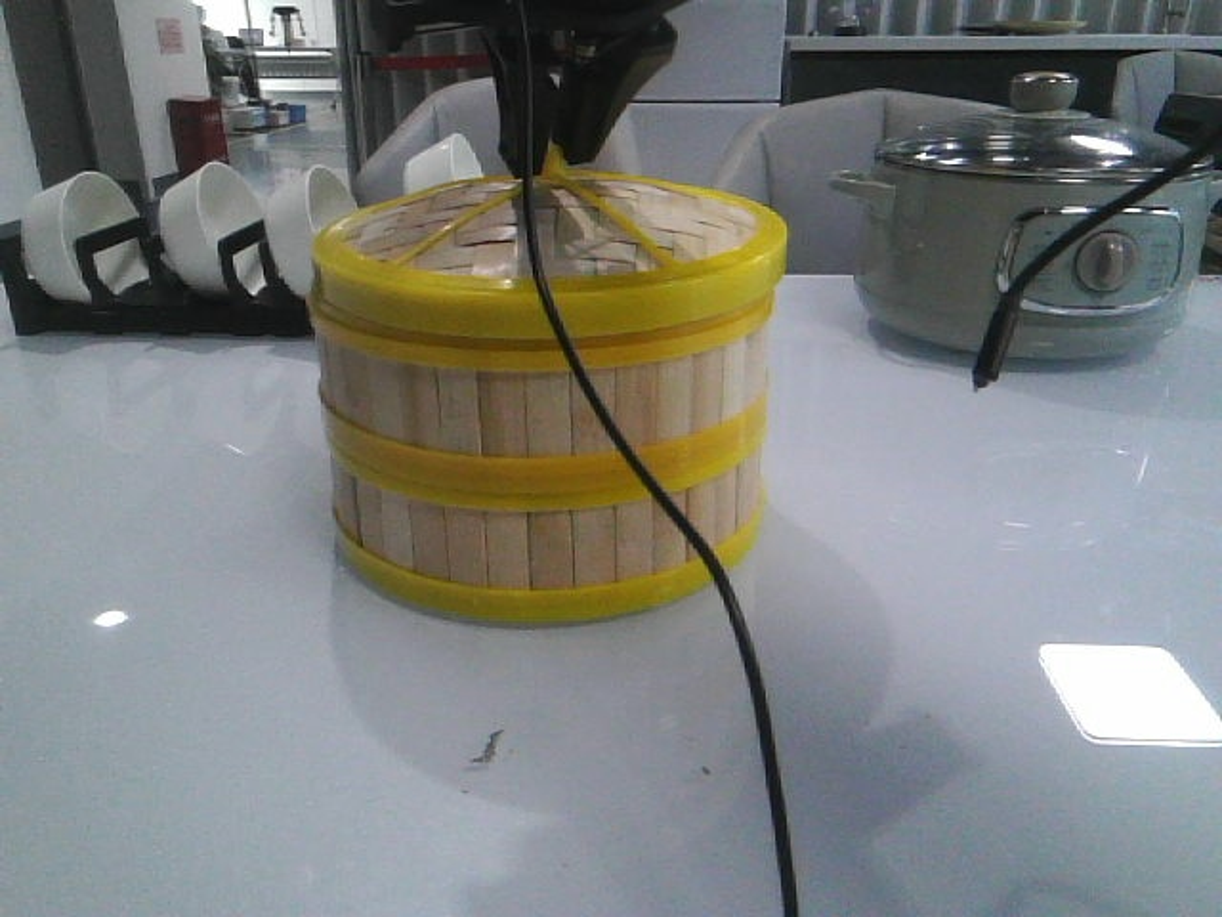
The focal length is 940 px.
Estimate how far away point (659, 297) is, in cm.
35.4
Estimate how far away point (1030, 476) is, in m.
0.54
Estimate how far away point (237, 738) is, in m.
0.34
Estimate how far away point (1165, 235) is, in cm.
63.6
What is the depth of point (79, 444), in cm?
58.3
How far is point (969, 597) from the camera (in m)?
0.42
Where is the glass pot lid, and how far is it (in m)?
(1045, 130), 0.698 m
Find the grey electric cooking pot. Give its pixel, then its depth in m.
(955, 211), 0.659 m
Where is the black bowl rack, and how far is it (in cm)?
(132, 289), 84.5 cm
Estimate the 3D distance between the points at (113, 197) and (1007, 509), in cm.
76.5
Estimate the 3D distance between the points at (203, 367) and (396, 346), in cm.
42.4
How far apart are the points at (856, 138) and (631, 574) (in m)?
0.87
